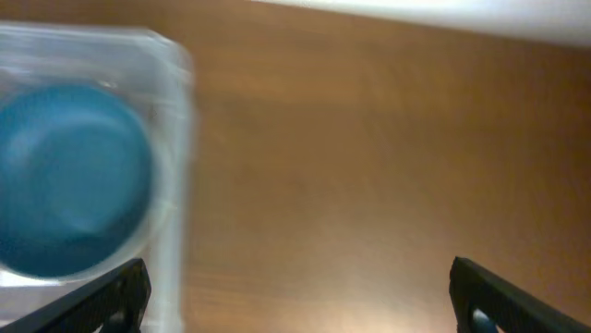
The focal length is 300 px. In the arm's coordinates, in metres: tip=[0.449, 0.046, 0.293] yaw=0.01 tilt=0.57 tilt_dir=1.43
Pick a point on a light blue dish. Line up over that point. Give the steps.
Light blue dish: at (77, 163)
Spot straight below the gripper: (270, 222)
Error right in the picture ≈ -0.233 m
Error up in the picture ≈ 0.069 m
Picture right, in the arm's axes = (cos(yaw), sin(yaw)) = (cos(0.01), sin(0.01)) = (1.000, 0.010)
Picture up, in the arm's axes = (-sin(yaw), cos(yaw)) = (-0.010, 1.000)
Move = error right · picture right + error up · picture up = -0.233 · (1.000, 0.010) + 0.069 · (-0.010, 1.000) = (-0.234, 0.067) m
Goal = tip + move = (0.449, 0.046) + (-0.234, 0.067) = (0.215, 0.113) m
Distance to move = √((-0.234)² + 0.067²) = 0.243 m
Lined up to begin with (within 0.02 m)? 0.243 ≥ 0.02, so no
